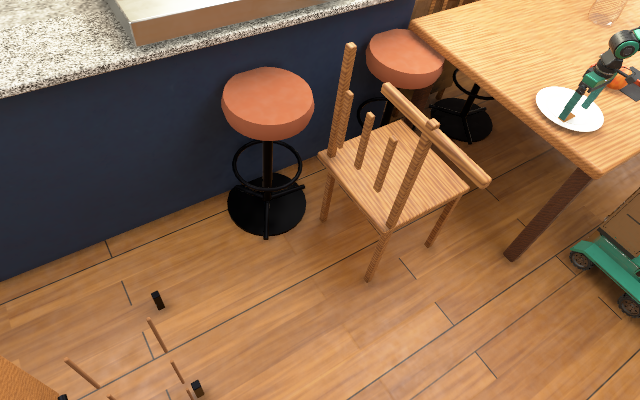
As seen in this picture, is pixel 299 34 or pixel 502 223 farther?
pixel 502 223

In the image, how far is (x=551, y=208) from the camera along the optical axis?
1.804 metres

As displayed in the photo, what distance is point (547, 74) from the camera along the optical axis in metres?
1.813

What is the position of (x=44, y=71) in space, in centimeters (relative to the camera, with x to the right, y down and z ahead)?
(-81.3, -37.9, 126.9)

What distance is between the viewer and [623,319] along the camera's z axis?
79.03 inches

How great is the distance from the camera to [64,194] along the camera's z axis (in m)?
1.653

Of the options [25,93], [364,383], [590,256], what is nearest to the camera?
[25,93]

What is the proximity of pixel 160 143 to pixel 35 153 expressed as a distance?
42.9 cm

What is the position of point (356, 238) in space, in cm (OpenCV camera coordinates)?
(18.0, 19.0, 212.3)

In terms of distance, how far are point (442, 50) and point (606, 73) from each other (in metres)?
0.657

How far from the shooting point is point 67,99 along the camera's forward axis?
1.388 m

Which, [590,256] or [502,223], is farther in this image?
[502,223]

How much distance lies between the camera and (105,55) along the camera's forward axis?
134.2cm

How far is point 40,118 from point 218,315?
985 mm

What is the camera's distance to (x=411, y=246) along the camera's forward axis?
2129 mm

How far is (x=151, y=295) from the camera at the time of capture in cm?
171.6

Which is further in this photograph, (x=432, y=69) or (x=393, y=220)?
(x=432, y=69)

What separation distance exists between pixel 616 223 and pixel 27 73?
233.7 cm

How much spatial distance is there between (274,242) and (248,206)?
23.8cm

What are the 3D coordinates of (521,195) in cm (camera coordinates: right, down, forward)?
(113.0, -2.5, 241.3)

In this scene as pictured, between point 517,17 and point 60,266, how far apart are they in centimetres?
240.3

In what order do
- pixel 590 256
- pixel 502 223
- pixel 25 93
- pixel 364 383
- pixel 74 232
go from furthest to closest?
pixel 502 223 → pixel 590 256 → pixel 74 232 → pixel 364 383 → pixel 25 93

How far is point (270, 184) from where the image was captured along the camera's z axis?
205.1 centimetres
